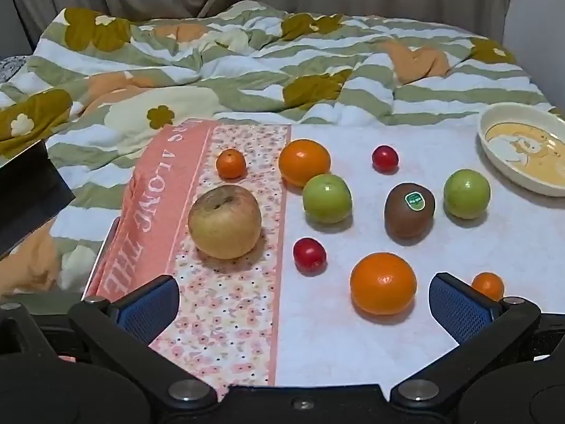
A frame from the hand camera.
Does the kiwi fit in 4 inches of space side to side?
Yes
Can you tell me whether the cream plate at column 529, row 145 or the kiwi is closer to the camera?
kiwi
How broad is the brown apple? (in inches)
2.7
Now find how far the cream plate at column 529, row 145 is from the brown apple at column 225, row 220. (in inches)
17.7
